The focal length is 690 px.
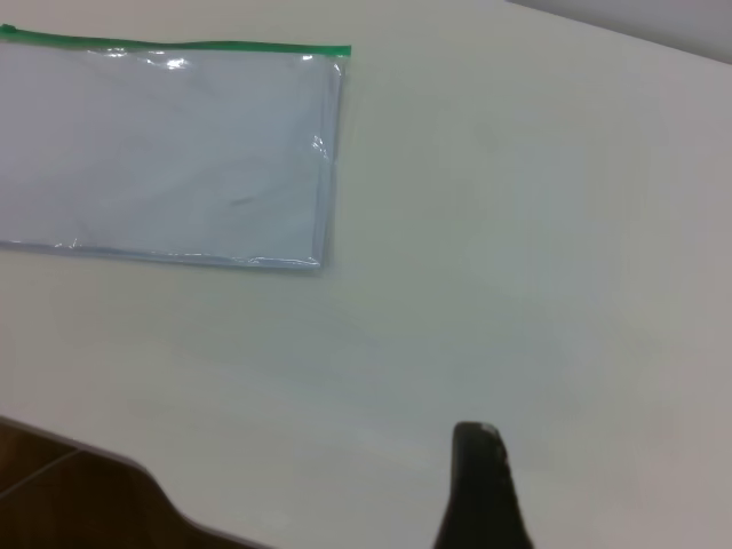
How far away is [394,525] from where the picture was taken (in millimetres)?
431

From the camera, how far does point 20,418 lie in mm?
451

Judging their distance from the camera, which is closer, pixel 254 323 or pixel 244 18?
pixel 254 323

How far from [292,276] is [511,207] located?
18.8 centimetres

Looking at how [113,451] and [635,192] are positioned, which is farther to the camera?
[635,192]

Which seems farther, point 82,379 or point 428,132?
point 428,132

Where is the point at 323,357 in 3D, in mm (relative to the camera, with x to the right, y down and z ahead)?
(-25, 54, 484)

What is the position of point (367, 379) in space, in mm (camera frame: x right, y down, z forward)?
(6, 69, 479)

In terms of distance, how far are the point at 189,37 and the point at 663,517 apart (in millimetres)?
543

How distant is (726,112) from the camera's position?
2.109ft

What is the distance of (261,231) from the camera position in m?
0.537

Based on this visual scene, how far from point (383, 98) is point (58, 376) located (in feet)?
1.137

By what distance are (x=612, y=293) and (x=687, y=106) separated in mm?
230

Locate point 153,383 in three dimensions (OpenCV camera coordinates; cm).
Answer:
(-13.7, 6.9, 46.6)

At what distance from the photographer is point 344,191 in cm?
56.0

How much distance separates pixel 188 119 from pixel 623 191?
369 millimetres

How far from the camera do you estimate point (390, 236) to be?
0.539 meters

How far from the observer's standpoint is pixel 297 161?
57.5 centimetres

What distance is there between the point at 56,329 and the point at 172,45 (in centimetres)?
28.9

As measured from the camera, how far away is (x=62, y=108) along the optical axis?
582mm

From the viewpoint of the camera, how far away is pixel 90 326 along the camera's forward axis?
19.02 inches
